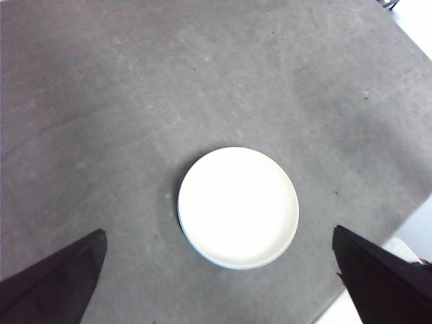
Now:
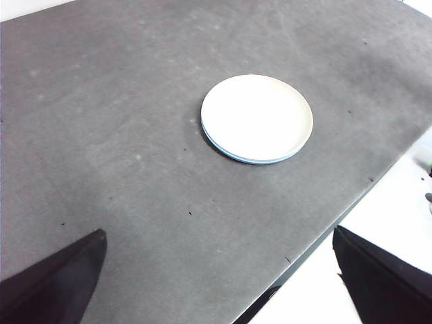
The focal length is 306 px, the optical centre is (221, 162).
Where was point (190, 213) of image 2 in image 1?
[154, 323]
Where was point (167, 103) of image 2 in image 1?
[140, 170]
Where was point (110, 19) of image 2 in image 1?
[78, 32]
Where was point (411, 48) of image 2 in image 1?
[411, 109]
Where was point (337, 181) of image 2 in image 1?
[312, 284]
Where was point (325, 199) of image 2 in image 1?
[296, 306]
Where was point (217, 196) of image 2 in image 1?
[185, 302]
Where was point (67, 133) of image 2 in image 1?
[17, 209]
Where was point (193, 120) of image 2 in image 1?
[168, 196]
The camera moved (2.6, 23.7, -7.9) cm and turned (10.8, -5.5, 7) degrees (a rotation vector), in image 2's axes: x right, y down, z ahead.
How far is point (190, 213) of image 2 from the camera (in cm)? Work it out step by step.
Match in image 1: (154, 323)
Lens distortion: small
Corrected for the turn = (154, 323) rotated by (-10.8, 5.5, -7) degrees = (204, 409)
Disparity in y = 409 − 213 = 196 px
Pixels from centre = 409 − 162 = 247 px
Depth = (focal length × move down − pixels from centre × move ahead) ÷ disparity = (306 × 23.7 − 247 × (-7.9)) ÷ 196 = (7252.2 − (-1951.3)) ÷ 196 = 9203.5 ÷ 196 = 47.0 cm
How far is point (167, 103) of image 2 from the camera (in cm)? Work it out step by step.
Match in image 1: (140, 170)
Lens distortion: small
Corrected for the turn = (140, 170) rotated by (-10.8, 5.5, -7) degrees = (174, 236)
Disparity in y = 236 − 103 = 133 px
Pixels from centre = 236 − 162 = 74 px
Depth = (focal length × move down − pixels from centre × move ahead) ÷ disparity = (306 × 23.7 − 74 × (-7.9)) ÷ 133 = (7252.2 − (-584.6)) ÷ 133 = 7836.8 ÷ 133 = 58.9 cm
